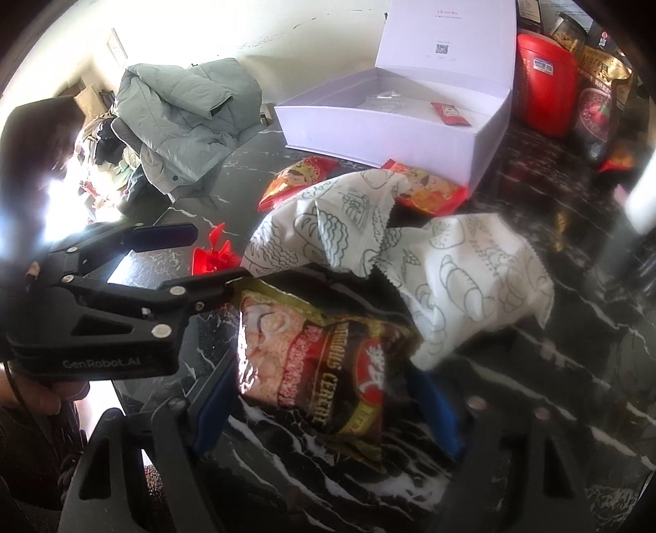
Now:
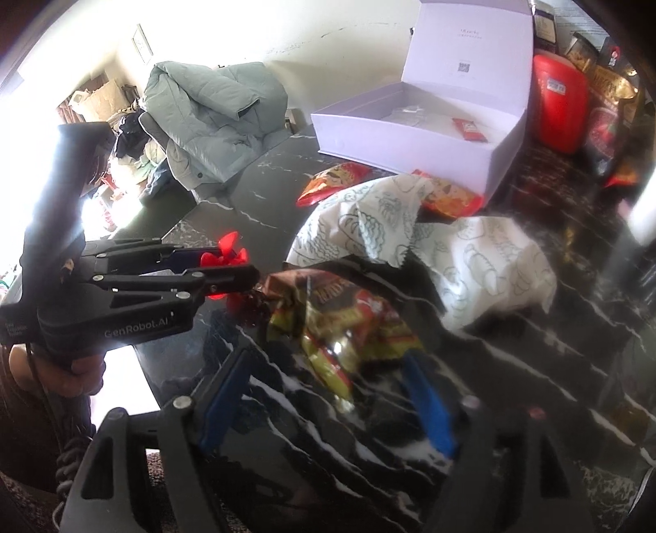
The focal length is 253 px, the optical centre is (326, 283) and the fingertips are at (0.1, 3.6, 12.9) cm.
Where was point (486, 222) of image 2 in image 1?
[465, 223]
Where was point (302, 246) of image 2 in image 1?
[255, 253]
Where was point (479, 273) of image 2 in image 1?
[458, 294]
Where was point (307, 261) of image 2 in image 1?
[260, 271]
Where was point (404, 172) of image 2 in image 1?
[377, 163]
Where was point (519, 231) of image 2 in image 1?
[508, 230]
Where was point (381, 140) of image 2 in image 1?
[353, 130]
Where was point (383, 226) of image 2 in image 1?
[346, 226]
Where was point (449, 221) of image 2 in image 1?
[424, 221]
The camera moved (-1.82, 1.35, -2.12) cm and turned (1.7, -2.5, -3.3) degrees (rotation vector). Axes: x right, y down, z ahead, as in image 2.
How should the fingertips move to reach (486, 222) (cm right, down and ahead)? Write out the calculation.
Same point in image 1: (465, 223)
Lens distortion: too large to triangulate
Estimated depth ≈ 12.8 cm
Right of the camera ≈ 9.7 cm
Down from the camera ≈ -3.8 cm
Offset = (right, down, depth) - fingertips = (9.7, -3.8, 12.8) - (0.1, 3.6, 12.9) = (9.6, -7.4, -0.1) cm
If I closed now, would that point be between the fingertips? no
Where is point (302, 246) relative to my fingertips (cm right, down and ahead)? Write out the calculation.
Same point in image 1: (255, 253)
Lens distortion: small
With the camera's turn undone = (255, 253) rotated by (-1.7, 2.5, 3.3) degrees = (269, 257)
Parallax in x = 269 - 302 = -33 px
Pixels from centre = 269 - 326 = -57 px
Depth = (focal length × move right - pixels from centre × move ahead) / parallax = (253 × (-1.82) - (-57) × (-2.12)) / (-33) = (-460.46 - 120.84) / (-33) = -581.3 / (-33) = 17.6 cm
Right of the camera = (x - centre x) × depth / focal length = (302 - 326) × 17.6 / 253 = -1.7 cm
Down from the camera = (y - centre y) × depth / focal length = (246 - 283) × 17.6 / 253 = -2.6 cm
Offset = (right, down, depth) - fingertips = (-1.7, -2.6, 17.6) - (0.1, 3.6, 12.9) = (-1.8, -6.2, 4.7) cm
If I closed now, would that point be between the fingertips? no
